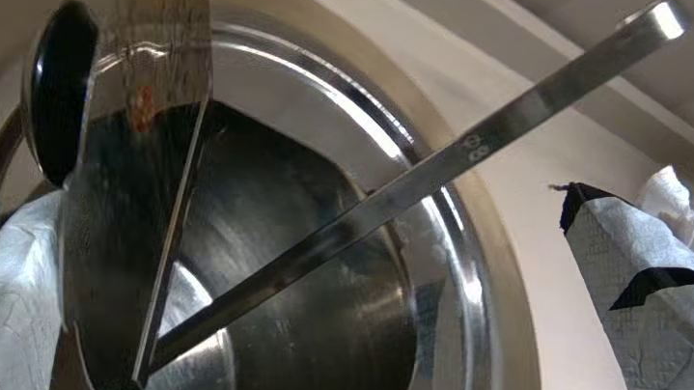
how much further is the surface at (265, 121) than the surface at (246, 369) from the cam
3.9 cm

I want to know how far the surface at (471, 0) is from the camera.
35.0 cm

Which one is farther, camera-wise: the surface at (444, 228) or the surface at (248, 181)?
the surface at (444, 228)

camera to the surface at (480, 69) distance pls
37.4 cm

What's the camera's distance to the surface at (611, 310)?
10.4 cm

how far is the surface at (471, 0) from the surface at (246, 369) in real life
23.7 cm

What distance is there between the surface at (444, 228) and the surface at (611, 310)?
18.4 cm

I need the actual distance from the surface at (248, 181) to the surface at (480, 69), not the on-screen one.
18.9 cm

